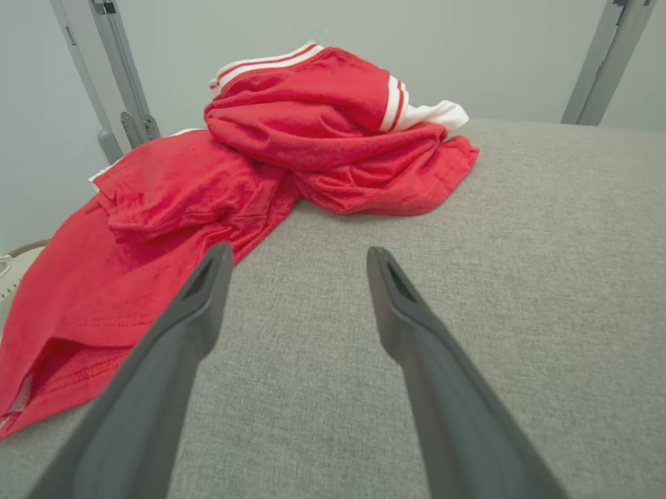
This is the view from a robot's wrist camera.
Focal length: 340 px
Question: Quick one: pixel 573,240 or pixel 600,74, which is farther out from the camera?
Answer: pixel 600,74

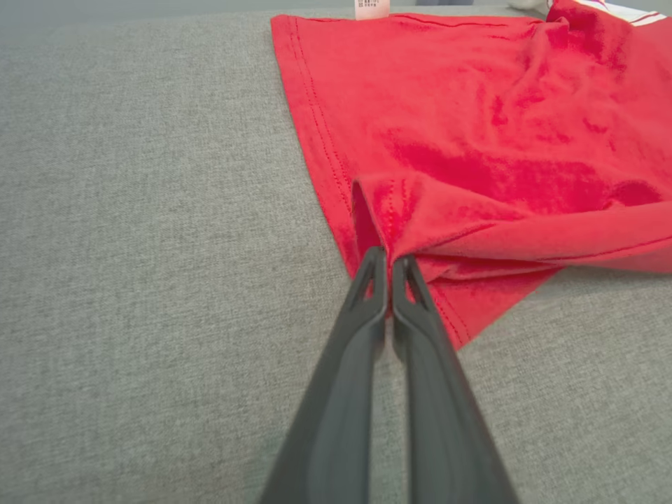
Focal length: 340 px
Question: Quick one: pixel 668,433 or pixel 578,83, which is farther out from the camera?
Answer: pixel 578,83

